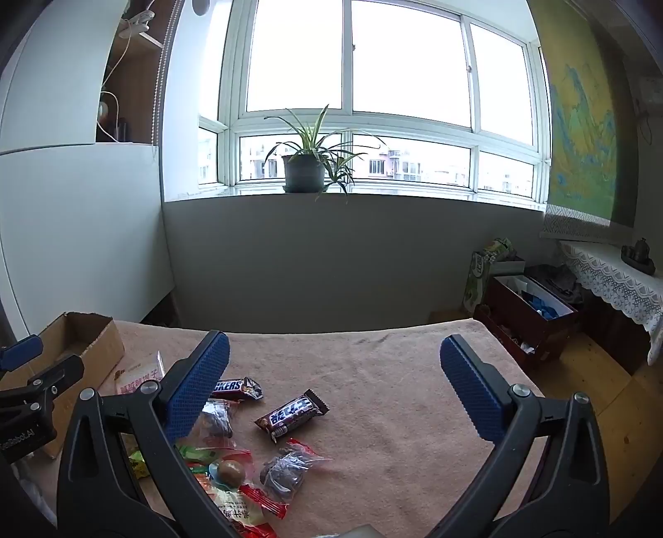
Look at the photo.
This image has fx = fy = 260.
1. Estimate the distance that separates the surface at column 434, row 363 and the surface at column 508, row 277.
Approx. 63.2cm.
2. depth from camera for the surface at column 528, row 270
Approx. 79.2cm.
3. Report the depth value at the surface at column 310, row 99.
Approx. 131.3cm.
4. Has the surface at column 434, row 363 got more than 45cm of space between it and the camera? Yes or no?
No.
5. In three-dimensional space, how far apart are the surface at column 310, row 99 and the surface at column 528, row 270?
Approx. 145.5cm.
6. Tell me the distance between the camera and the surface at column 475, row 181.
Approx. 149.8cm.
